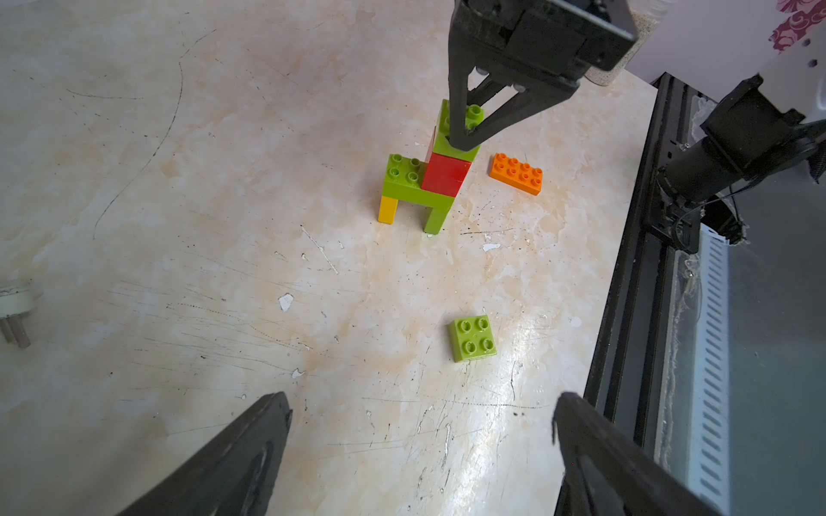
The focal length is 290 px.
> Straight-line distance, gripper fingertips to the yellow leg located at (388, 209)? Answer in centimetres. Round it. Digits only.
20
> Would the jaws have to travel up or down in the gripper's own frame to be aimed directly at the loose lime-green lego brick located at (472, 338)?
down
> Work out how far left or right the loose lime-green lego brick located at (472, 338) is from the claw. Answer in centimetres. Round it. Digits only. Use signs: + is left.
-5
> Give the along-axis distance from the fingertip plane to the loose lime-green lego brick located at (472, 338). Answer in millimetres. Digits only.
120
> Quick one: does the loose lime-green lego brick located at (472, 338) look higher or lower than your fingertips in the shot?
higher
